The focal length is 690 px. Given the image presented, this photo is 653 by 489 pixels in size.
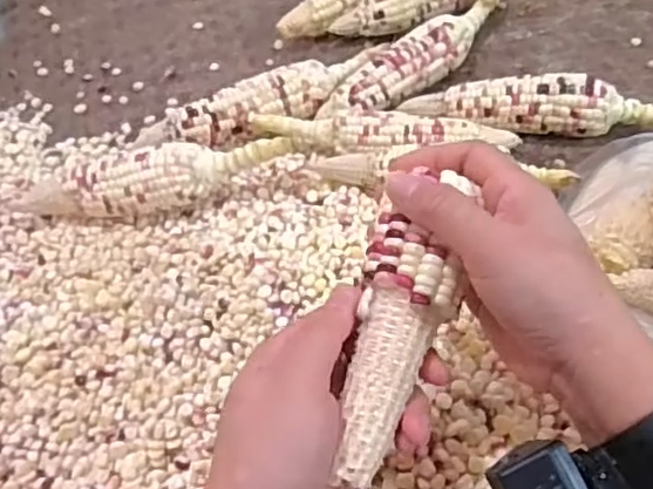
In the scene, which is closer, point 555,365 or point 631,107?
point 555,365

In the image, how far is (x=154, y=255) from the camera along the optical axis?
0.560 m

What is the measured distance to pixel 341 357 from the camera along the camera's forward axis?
31.6cm

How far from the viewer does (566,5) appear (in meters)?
0.718

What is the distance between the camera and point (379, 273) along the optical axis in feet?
1.029

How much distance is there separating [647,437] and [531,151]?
1.242ft

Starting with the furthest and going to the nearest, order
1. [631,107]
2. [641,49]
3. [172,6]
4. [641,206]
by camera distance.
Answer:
[172,6], [641,49], [631,107], [641,206]

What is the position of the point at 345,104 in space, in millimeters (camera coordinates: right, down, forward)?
(20, -122, 616)

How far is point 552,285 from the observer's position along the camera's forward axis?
0.266 meters

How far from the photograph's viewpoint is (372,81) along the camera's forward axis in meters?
0.620

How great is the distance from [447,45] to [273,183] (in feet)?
0.684

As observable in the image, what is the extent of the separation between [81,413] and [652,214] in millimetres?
389

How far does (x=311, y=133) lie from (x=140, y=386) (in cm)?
24.7

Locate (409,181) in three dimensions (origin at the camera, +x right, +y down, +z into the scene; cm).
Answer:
(3.8, -2.8, 30.6)

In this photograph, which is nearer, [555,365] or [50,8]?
[555,365]

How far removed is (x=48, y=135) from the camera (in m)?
0.710

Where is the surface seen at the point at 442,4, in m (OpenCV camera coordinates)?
(0.122, -0.245, 0.705)

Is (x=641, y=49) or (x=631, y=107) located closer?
(x=631, y=107)

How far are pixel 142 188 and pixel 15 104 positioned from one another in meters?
0.295

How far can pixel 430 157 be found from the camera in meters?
0.342

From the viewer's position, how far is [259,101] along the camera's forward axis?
0.610 m

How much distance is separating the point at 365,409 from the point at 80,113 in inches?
21.23

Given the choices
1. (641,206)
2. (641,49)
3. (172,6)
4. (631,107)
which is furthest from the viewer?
(172,6)
